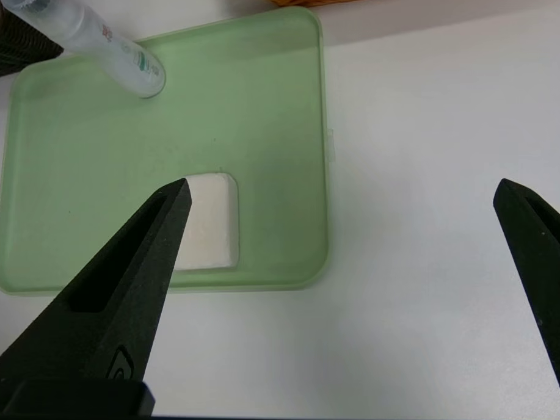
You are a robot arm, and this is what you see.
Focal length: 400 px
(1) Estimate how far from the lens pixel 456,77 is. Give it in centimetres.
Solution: 33.3 centimetres
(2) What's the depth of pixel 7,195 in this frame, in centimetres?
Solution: 47.8 centimetres
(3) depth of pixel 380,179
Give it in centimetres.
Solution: 34.0 centimetres
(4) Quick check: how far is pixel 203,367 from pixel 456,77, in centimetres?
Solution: 34.2 centimetres
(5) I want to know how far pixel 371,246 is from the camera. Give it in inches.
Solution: 13.1 inches
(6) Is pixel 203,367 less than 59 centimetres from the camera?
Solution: Yes
